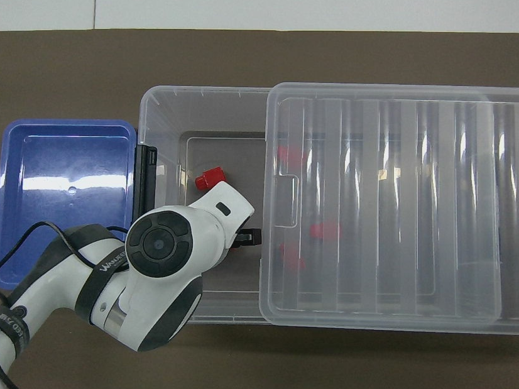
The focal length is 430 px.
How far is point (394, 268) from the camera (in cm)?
66.4
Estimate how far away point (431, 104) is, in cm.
70.4
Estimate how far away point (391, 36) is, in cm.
89.6
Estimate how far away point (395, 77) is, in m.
0.888
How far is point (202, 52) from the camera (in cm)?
89.1
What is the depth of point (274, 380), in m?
0.820
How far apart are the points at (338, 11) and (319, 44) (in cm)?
9.1
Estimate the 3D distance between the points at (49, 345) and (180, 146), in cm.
45.9
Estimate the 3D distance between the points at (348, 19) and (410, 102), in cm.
31.4
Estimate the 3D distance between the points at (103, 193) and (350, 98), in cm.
50.8
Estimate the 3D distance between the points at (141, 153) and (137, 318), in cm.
32.7
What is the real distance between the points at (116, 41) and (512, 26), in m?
0.829
